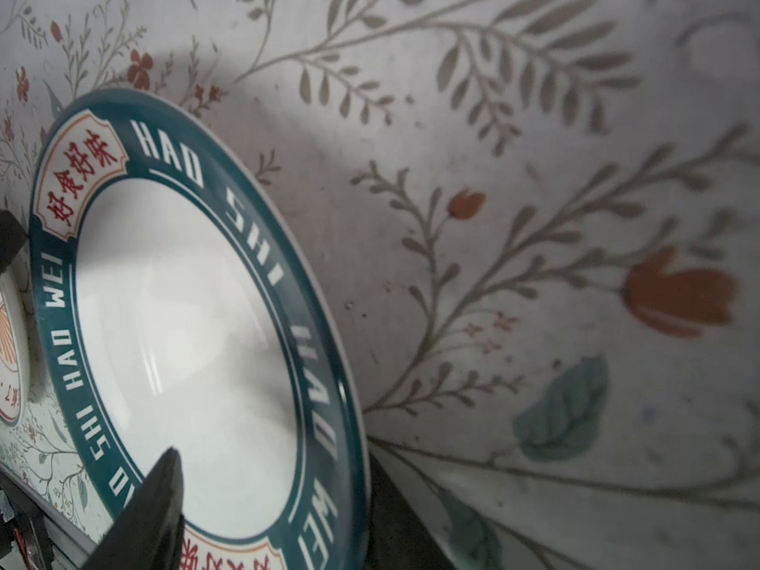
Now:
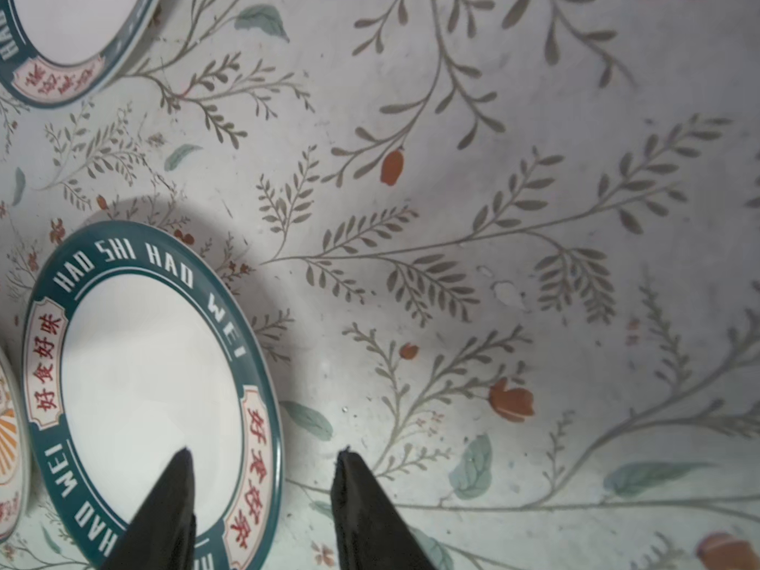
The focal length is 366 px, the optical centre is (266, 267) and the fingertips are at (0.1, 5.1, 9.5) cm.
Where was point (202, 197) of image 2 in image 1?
out of view
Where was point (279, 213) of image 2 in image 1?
out of view
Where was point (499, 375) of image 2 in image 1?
[658, 241]
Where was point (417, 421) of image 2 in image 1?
[467, 328]
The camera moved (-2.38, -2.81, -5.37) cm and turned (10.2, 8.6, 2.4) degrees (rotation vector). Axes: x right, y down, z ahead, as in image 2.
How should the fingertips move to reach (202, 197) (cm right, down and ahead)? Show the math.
In image 1: out of view, so can't triangulate
Depth ≈ 17.4 cm
Right of the camera ≈ -3.1 cm
Down from the camera ≈ -3.1 cm
From the fingertips = (right, down, depth) - fingertips = (-3.1, -3.1, 17.4) - (0.1, 5.1, 9.5) = (-3.2, -8.2, 7.9) cm
Is that point where the fingertips would close? no
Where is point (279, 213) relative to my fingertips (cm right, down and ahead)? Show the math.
In image 1: out of view, so can't triangulate
Depth ≈ 15.4 cm
Right of the camera ≈ 0.5 cm
Down from the camera ≈ -2.1 cm
From the fingertips = (right, down, depth) - fingertips = (0.5, -2.1, 15.4) - (0.1, 5.1, 9.5) = (0.4, -7.2, 5.9) cm
Is that point where the fingertips would close? no
